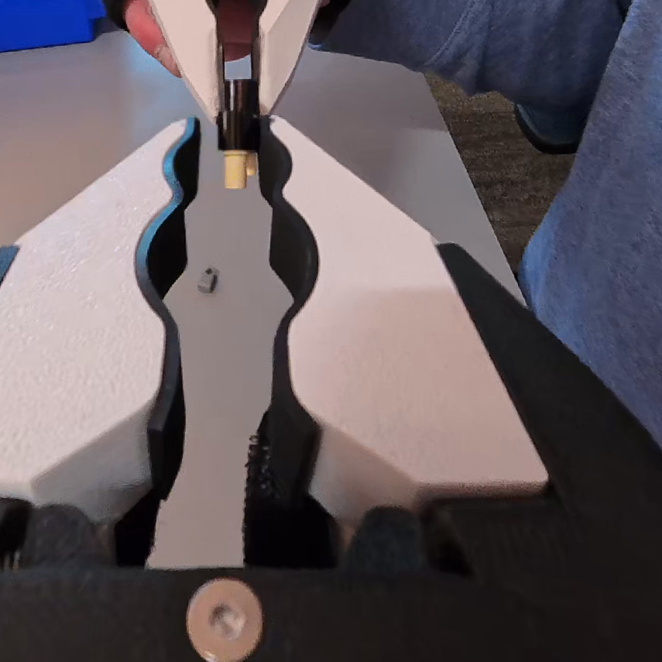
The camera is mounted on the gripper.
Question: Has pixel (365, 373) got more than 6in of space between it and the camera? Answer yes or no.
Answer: no

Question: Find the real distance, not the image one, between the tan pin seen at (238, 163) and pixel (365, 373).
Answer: 6.4cm

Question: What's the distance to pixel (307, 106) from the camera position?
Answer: 48.0cm

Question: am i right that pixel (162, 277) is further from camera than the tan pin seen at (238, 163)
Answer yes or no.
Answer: no

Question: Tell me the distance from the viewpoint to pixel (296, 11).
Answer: 16.8cm

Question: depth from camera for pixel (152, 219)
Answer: 9.5cm

